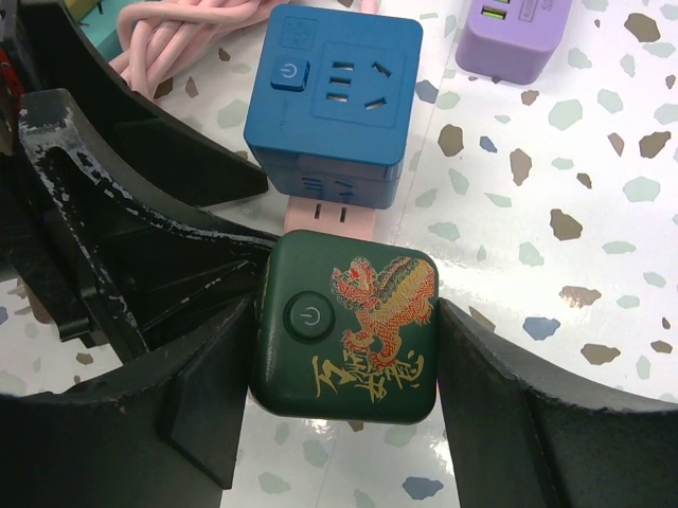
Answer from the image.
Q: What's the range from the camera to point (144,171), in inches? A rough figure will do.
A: about 8 in
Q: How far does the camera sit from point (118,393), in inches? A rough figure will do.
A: about 3 in
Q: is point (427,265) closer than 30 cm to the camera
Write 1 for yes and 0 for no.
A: 1
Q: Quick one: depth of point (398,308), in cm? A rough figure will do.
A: about 13 cm
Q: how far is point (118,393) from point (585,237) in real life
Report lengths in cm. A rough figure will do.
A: about 23 cm
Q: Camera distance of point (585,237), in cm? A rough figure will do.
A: about 22 cm
